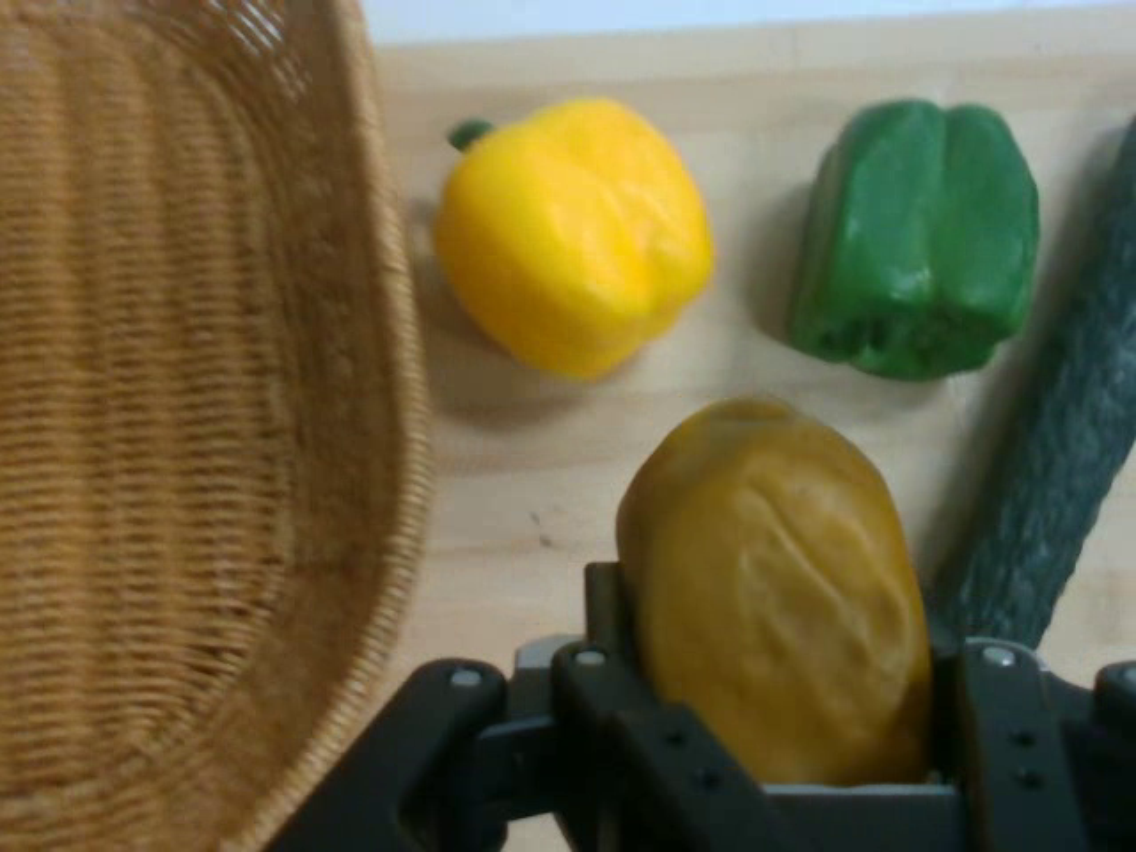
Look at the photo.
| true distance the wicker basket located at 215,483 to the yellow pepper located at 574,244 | 5.3 inches |
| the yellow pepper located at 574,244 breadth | 3.2 inches |
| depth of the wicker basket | 13.2 inches |
